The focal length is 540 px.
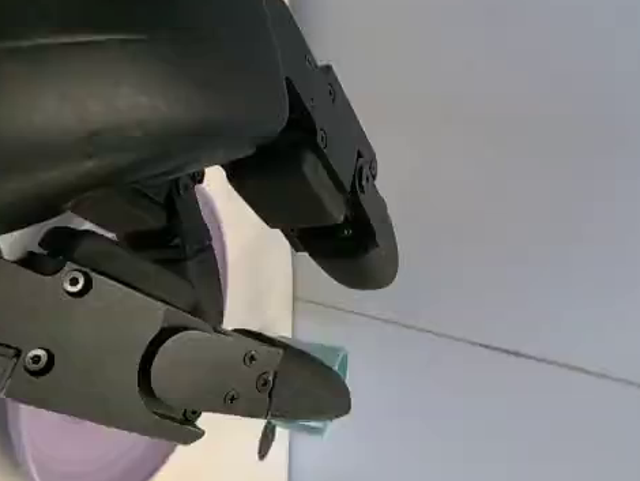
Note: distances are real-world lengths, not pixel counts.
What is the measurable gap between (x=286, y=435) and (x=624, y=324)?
46.5 centimetres

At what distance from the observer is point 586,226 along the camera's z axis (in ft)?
1.56

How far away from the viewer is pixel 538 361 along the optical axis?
546mm

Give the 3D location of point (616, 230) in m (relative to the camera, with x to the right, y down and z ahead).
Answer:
(0.252, -0.008, 0.467)

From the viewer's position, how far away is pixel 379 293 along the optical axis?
1.942ft

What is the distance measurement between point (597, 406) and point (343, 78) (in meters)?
0.41

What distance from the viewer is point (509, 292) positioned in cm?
52.9

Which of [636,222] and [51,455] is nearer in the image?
[51,455]

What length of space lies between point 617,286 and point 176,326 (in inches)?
19.10

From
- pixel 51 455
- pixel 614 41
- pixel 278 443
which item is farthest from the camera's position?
pixel 278 443

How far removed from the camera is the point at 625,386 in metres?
0.52

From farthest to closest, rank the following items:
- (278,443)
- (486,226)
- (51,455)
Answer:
(278,443), (486,226), (51,455)

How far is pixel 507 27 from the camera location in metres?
0.44

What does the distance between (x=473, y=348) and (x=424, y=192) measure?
17.9 centimetres

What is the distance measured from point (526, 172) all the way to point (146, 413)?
1.461 feet

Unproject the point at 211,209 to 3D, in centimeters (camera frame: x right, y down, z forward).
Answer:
(-7.3, -2.1, 36.0)

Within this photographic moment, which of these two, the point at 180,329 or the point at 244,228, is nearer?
the point at 180,329

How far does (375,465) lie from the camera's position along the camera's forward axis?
70.8 centimetres

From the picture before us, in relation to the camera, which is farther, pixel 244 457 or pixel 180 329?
pixel 244 457

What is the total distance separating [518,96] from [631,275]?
187mm

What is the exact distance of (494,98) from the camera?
464mm

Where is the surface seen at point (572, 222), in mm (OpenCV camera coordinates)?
(221, -15, 479)

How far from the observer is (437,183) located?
0.51 meters
